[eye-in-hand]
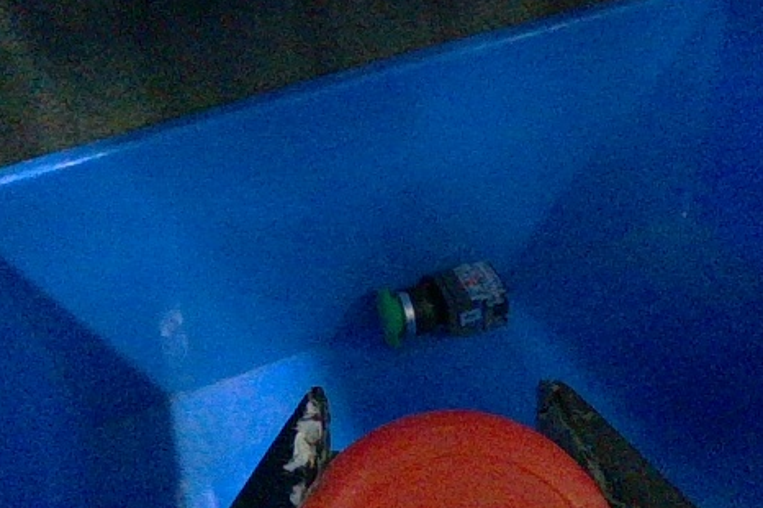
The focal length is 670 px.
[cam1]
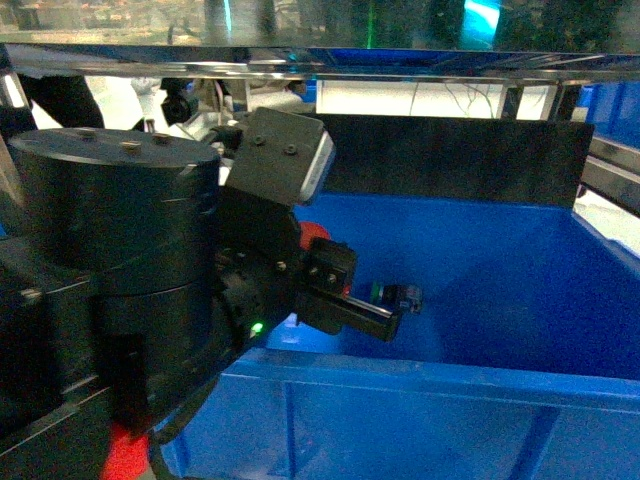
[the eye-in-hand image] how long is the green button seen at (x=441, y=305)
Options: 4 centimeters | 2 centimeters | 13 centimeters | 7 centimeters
7 centimeters
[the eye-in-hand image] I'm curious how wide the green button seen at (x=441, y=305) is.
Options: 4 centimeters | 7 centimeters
4 centimeters
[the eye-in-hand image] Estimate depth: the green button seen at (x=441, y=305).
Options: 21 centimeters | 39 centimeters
39 centimeters
